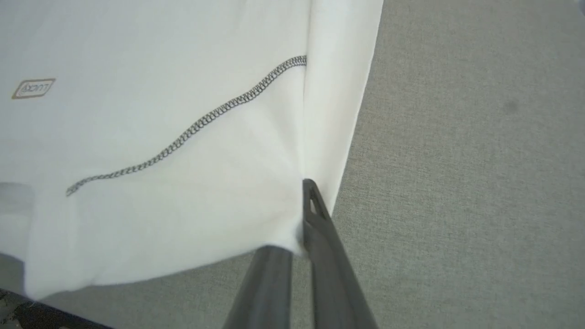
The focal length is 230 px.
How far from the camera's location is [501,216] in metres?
0.17

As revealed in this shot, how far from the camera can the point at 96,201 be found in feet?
0.55

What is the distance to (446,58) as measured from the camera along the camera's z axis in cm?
20.3

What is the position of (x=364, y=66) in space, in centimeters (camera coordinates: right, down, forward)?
(6.0, -8.0, 18.5)

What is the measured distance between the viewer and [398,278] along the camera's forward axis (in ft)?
0.51

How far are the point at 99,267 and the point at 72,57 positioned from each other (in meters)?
0.19

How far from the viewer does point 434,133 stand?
0.18 meters

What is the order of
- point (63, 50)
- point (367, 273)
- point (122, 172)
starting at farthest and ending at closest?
point (63, 50) → point (122, 172) → point (367, 273)

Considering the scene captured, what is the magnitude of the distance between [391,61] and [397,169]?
100mm

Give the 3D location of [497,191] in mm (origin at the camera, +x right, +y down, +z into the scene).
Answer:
(162, 22, 172)

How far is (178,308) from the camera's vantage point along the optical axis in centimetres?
16.4

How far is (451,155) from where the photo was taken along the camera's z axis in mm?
177

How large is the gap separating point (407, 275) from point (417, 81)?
15.7 cm

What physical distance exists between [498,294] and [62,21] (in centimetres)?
44.4

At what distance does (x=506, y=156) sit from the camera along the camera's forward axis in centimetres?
17.9

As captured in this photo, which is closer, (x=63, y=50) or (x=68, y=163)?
(x=68, y=163)

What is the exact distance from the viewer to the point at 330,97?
171mm

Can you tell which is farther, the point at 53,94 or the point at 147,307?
the point at 53,94

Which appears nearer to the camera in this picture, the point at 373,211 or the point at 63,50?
the point at 373,211

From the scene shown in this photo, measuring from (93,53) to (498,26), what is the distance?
400 mm

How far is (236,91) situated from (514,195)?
9.35 inches

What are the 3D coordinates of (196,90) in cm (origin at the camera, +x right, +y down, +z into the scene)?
(-8.0, -6.1, 18.8)

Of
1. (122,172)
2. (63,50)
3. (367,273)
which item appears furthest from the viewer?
(63,50)
